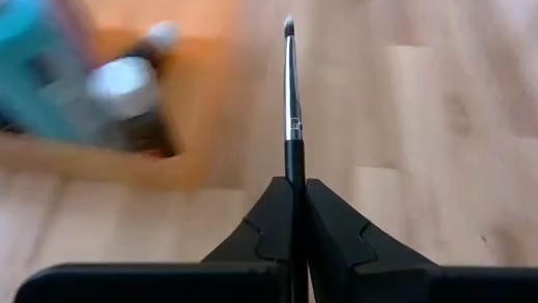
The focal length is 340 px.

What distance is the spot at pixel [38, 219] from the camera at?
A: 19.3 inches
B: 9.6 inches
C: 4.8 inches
B: 9.6 inches

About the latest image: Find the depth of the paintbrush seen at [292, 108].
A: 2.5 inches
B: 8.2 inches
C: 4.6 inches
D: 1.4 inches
C: 4.6 inches

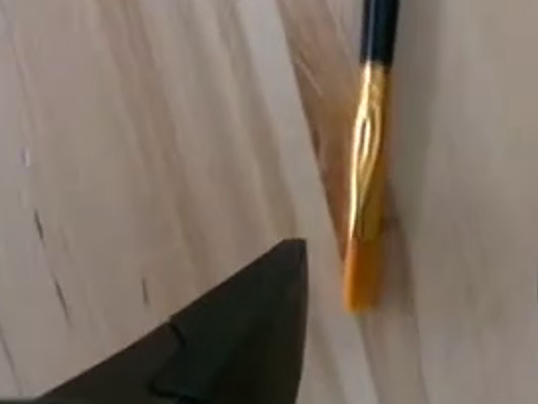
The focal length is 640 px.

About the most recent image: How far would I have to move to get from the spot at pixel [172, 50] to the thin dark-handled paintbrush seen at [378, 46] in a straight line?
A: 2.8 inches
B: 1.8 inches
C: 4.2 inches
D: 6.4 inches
B: 1.8 inches

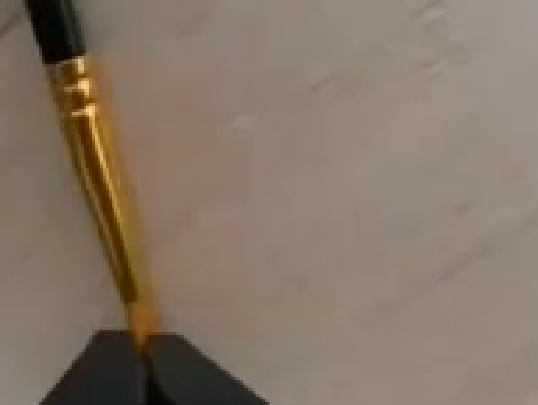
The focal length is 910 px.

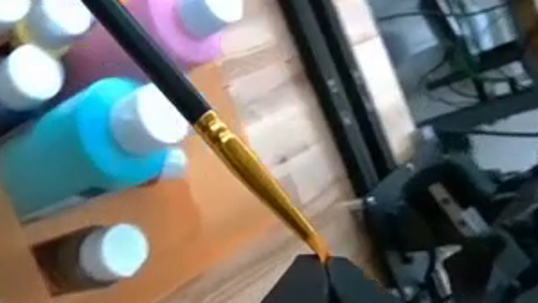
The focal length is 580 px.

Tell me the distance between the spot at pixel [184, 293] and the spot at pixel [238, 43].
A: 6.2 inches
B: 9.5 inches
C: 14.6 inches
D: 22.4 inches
B: 9.5 inches

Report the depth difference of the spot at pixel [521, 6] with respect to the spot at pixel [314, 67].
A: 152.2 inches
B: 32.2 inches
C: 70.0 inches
B: 32.2 inches

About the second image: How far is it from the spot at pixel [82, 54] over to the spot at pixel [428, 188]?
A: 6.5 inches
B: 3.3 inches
B: 3.3 inches

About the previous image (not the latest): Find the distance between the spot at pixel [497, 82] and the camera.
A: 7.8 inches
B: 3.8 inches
B: 3.8 inches

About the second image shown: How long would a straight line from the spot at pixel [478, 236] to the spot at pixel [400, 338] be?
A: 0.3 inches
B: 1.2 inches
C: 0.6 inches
B: 1.2 inches

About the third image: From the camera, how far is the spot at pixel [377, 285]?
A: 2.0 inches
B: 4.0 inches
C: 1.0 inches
B: 4.0 inches

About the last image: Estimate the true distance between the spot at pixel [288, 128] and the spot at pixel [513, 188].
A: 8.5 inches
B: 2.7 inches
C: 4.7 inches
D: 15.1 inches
A: 8.5 inches

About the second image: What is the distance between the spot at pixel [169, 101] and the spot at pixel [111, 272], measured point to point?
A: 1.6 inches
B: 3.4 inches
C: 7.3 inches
A: 1.6 inches

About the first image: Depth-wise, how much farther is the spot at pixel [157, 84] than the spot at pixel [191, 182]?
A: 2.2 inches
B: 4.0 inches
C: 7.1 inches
A: 2.2 inches

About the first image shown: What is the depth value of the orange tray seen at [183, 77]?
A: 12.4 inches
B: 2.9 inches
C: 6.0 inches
A: 12.4 inches

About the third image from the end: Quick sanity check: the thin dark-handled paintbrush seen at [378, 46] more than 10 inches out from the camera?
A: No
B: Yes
A: No

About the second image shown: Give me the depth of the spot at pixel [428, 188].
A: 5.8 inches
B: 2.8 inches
A: 5.8 inches

